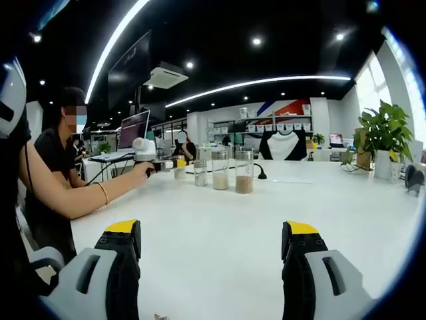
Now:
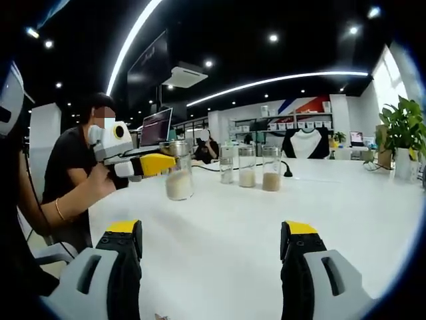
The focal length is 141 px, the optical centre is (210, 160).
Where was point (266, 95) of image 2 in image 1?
[246, 97]
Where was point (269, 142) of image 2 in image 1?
[247, 143]
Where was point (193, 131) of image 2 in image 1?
[171, 131]
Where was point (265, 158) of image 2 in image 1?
[238, 161]
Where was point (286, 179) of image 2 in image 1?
[261, 181]
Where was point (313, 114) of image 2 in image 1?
[292, 116]
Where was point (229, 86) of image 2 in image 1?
[209, 87]
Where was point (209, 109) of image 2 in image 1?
[188, 110]
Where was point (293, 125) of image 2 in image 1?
[271, 126]
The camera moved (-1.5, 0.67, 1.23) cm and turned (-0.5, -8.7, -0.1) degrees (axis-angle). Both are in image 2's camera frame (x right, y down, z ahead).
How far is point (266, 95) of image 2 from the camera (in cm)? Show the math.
Same point in image 1: (246, 97)
Lens distortion: too large to triangulate
Depth ≈ 478.2 cm
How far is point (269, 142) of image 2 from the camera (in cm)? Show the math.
Same point in image 1: (247, 143)
Lens distortion: too large to triangulate
Depth ≈ 488.3 cm
